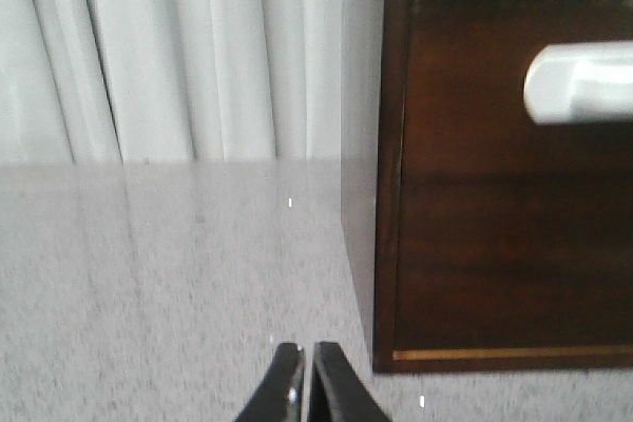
Q1. Current distance from fingertips to the white rounded bar?
1: 67 mm
2: 116 mm
3: 351 mm
4: 202 mm
A1. 4

